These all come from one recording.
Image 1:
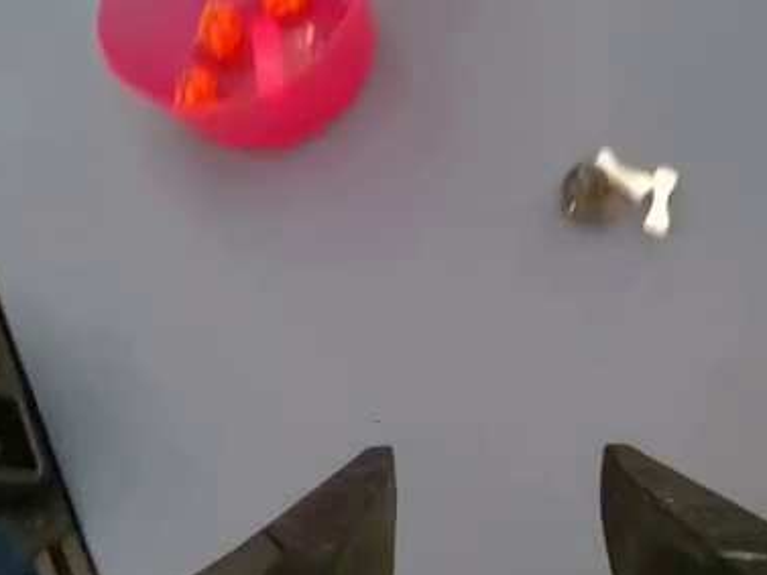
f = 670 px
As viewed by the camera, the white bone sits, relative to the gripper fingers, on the right.
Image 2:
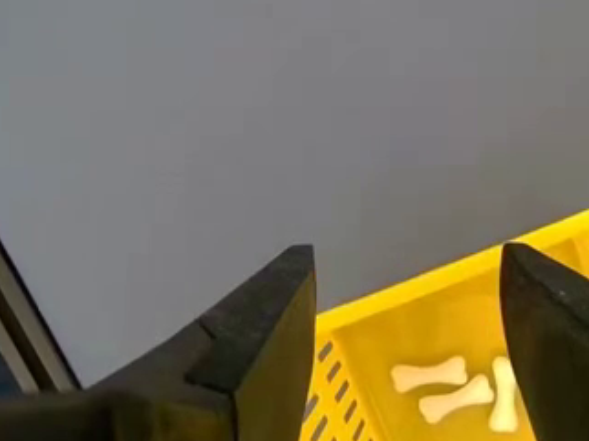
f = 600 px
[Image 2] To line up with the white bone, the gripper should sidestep right.
